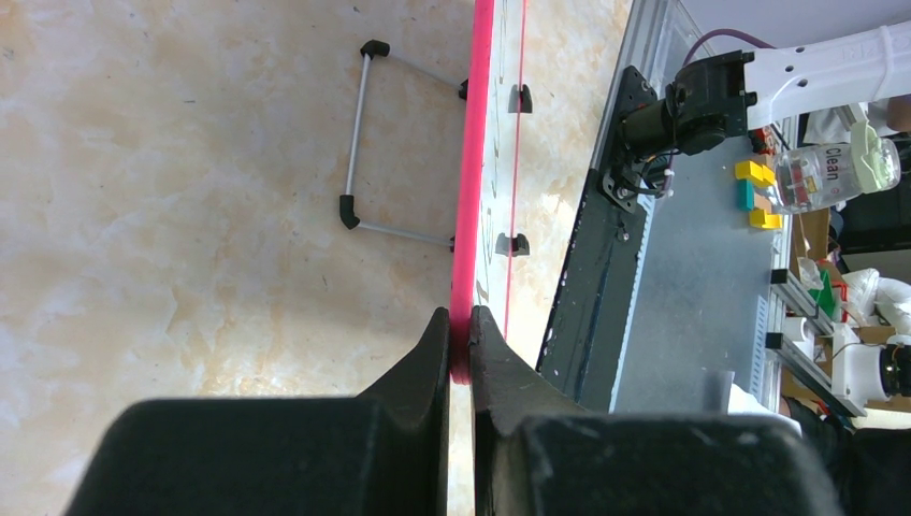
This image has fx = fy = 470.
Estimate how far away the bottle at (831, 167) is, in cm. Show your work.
Physical span ≈ 10.3 cm
Endpoints: (825, 146), (841, 201)
Span in pixels = sqrt((841 - 825)^2 + (201 - 146)^2) = 57 px
Distance = focal length * physical span / span in pixels = 470 * 10.3 / 57 = 84.9 cm
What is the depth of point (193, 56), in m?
0.299
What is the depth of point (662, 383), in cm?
59.0
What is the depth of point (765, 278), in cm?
83.5
